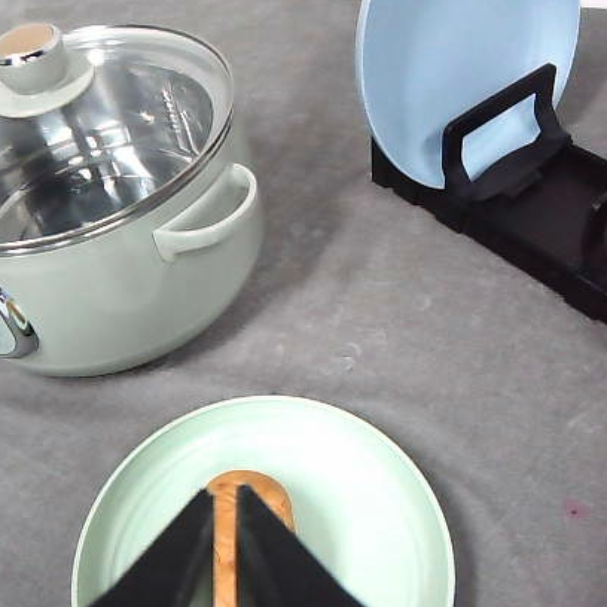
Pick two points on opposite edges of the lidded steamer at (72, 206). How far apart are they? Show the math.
Actual size: about 22.4 cm
Edge pixels: (31, 24), (111, 372)
Size in pixels = sqrt((111 - 31)^2 + (372 - 24)^2) = 357 px
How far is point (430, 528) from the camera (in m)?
0.353
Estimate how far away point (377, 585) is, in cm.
35.1
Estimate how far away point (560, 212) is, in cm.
49.1
